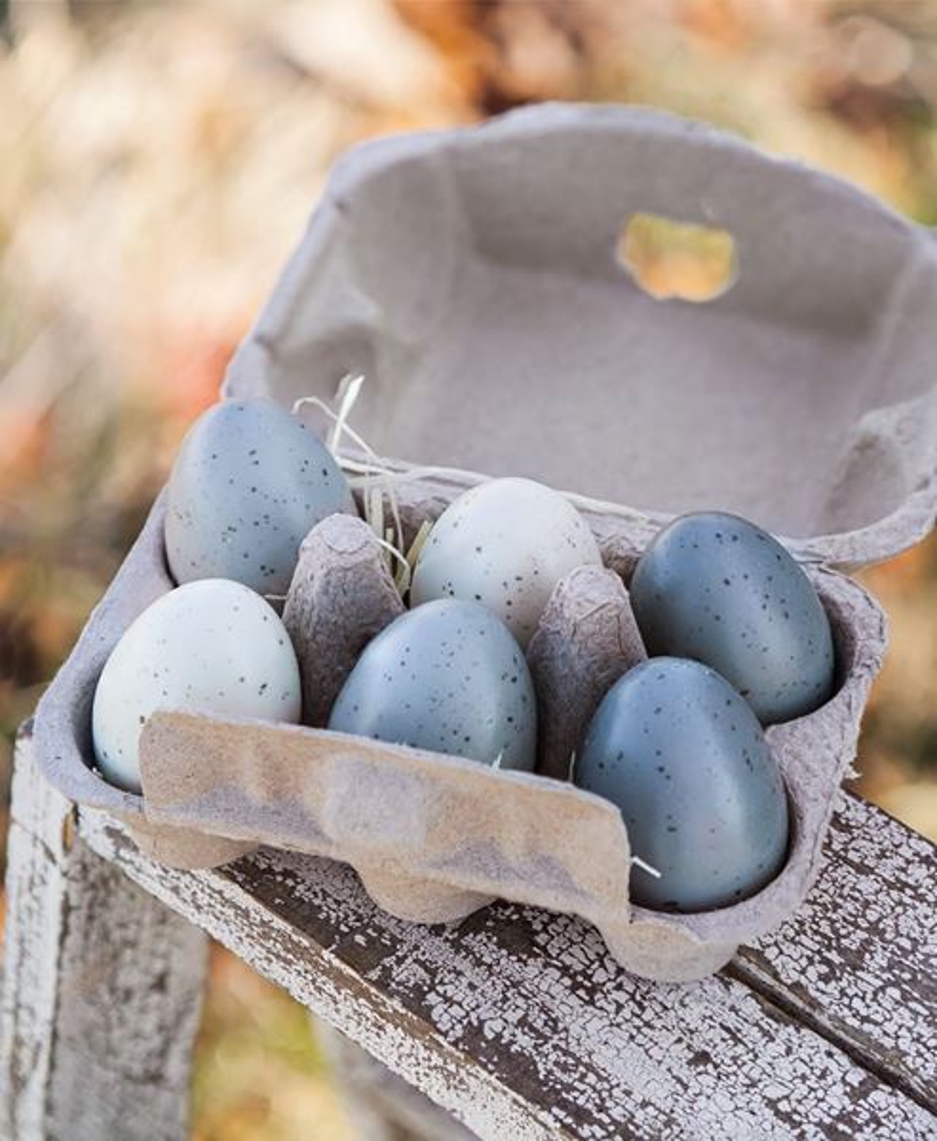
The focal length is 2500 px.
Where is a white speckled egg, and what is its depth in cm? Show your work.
Pixel: (192, 670)
Edges: (92, 727), (280, 620)
Apparent size = sqrt((280 - 92)^2 + (727 - 620)^2) = 216 px
Real size: about 4.5 cm
Depth = focal length * real size / apparent size = 2500 * 4.5 / 216 = 52.1 cm
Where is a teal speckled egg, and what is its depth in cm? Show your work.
Pixel: (687, 786)
Edges: (641, 664), (732, 902)
Apparent size = sqrt((732 - 641)^2 + (902 - 664)^2) = 255 px
Real size: about 5.1 cm
Depth = focal length * real size / apparent size = 2500 * 5.1 / 255 = 50.0 cm
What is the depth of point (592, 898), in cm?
49.3
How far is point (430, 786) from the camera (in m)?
0.492
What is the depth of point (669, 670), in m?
0.511
